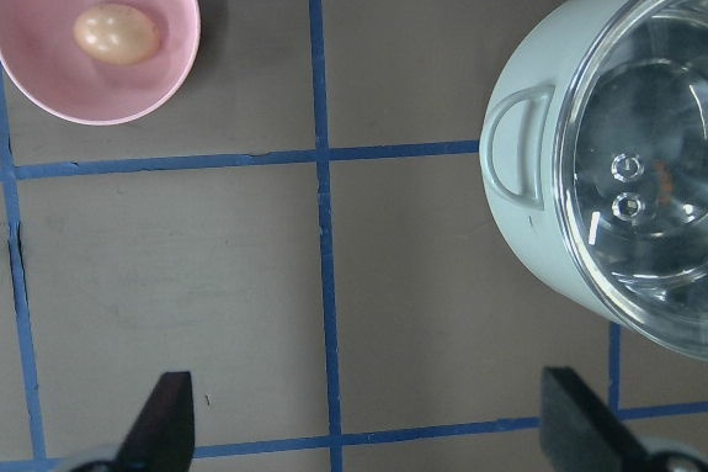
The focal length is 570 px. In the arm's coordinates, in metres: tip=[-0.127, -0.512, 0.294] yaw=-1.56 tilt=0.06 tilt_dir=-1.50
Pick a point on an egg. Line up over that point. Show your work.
Egg: pixel (113, 33)
Where the gripper would land: (313, 213)
Offset right in the image ≈ -0.143 m
Offset up in the image ≈ 0.136 m
Image right, in the arm's axes = (cos(yaw), sin(yaw)) = (cos(-1.56), sin(-1.56)) = (0.011, -1.000)
Image up, in the arm's axes = (-sin(yaw), cos(yaw)) = (1.000, 0.011)
Move = offset right × image right + offset up × image up = -0.143 × (0.011, -1.000) + 0.136 × (1.000, 0.011) = (0.134, 0.144) m
New position = tip + move = (-0.127, -0.512) + (0.134, 0.144) = (0.007, -0.368) m
Length of the move = √(0.134² + 0.144²) = 0.197 m
Lined up before the move (within 0.02 m)? 0.197 ≥ 0.02, so no
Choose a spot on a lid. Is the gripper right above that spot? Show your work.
Lid: pixel (631, 169)
Where the gripper would land: (313, 213)
Offset right in the image ≈ 0.236 m
Offset up in the image ≈ 0.035 m
Image right, in the arm's axes = (cos(yaw), sin(yaw)) = (cos(-1.56), sin(-1.56)) = (0.011, -1.000)
Image up, in the arm's axes = (-sin(yaw), cos(yaw)) = (1.000, 0.011)
Move = offset right × image right + offset up × image up = 0.236 × (0.011, -1.000) + 0.035 × (1.000, 0.011) = (0.038, -0.236) m
New position = tip + move = (-0.127, -0.512) + (0.038, -0.236) = (-0.089, -0.748) m
Length of the move = √(0.038² + (-0.236)²) = 0.239 m
Lined up (within 0.02 m)? 0.239 ≥ 0.02, so no
